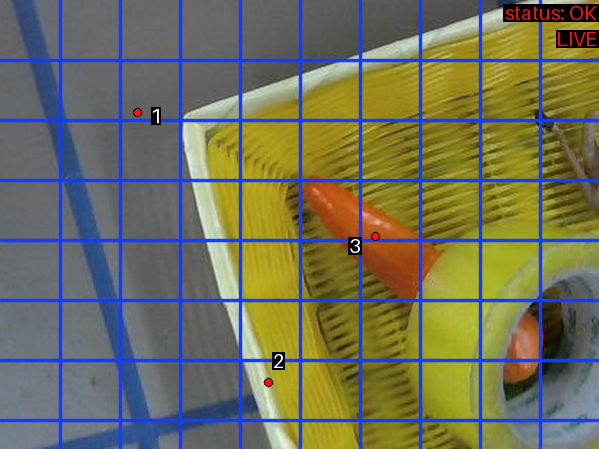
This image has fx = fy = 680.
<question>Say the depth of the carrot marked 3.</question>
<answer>roughly 32 cm</answer>
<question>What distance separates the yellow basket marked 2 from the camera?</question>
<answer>roughly 29 cm</answer>
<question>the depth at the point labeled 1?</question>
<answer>roughly 34 cm</answer>
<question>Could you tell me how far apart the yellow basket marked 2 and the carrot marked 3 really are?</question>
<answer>roughly 9 cm</answer>
